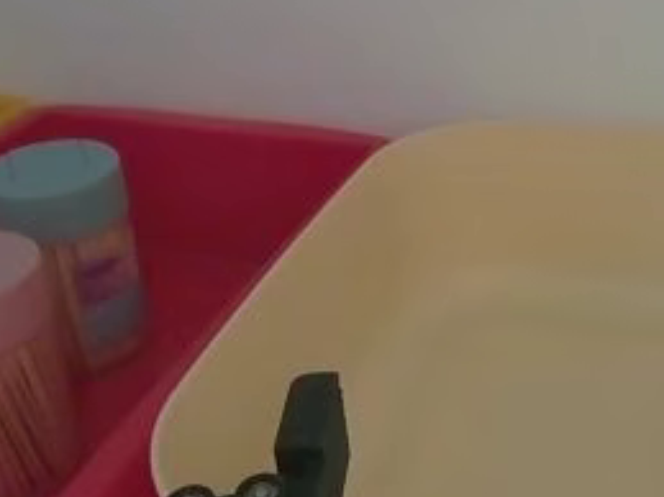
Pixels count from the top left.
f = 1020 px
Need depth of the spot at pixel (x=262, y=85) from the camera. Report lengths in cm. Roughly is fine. 48 cm
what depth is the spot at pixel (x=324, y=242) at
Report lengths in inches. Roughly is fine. 14 in
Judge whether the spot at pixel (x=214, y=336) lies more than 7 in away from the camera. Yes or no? yes
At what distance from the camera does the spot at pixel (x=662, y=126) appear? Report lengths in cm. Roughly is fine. 41 cm
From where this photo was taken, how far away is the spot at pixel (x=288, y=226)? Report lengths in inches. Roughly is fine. 18 in
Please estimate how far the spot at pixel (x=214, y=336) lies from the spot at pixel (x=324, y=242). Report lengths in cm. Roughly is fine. 7 cm
